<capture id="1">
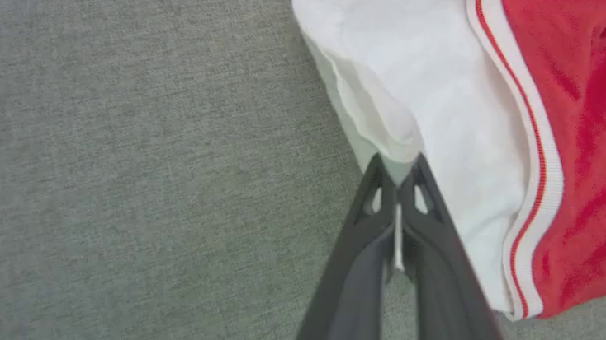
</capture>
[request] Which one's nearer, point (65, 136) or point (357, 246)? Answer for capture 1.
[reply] point (357, 246)
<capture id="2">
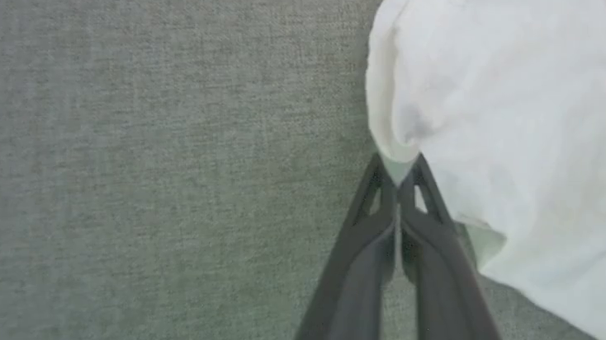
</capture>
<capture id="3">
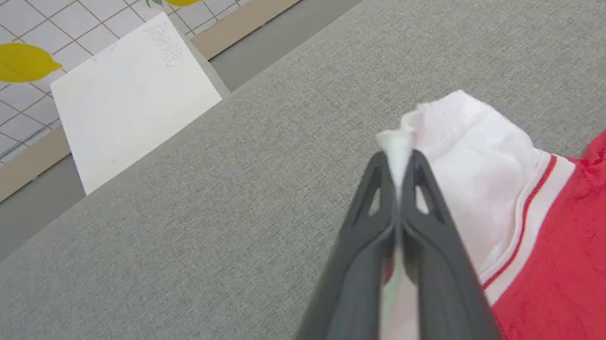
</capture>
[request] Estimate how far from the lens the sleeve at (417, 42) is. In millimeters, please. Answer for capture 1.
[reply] 156 millimeters
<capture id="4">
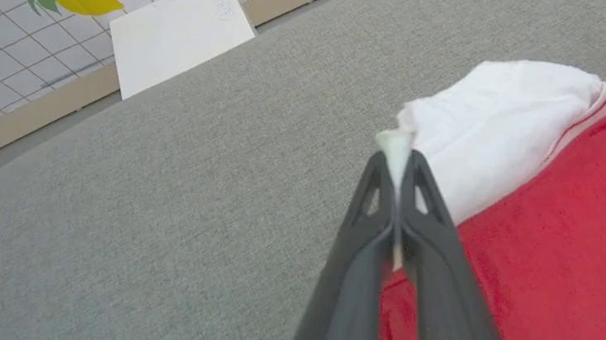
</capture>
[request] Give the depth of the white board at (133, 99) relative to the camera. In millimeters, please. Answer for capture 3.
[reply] 665 millimeters
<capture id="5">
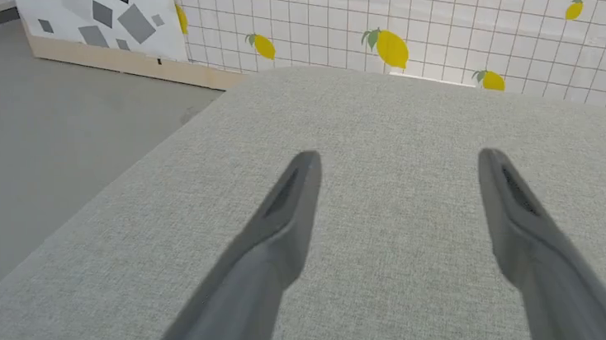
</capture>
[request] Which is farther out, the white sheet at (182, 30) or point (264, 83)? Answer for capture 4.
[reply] the white sheet at (182, 30)
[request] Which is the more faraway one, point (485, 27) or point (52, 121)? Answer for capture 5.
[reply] point (52, 121)
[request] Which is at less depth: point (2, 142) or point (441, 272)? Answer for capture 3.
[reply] point (441, 272)
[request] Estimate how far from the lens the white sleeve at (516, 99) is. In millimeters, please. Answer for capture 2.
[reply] 121 millimeters
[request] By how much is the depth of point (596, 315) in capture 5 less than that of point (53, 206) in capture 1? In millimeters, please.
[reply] 102 millimeters
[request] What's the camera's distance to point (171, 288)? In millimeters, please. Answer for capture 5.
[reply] 256 millimeters
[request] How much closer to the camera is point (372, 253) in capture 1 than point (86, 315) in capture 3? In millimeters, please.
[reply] 194 millimeters
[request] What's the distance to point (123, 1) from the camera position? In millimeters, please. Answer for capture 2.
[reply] 134 millimeters
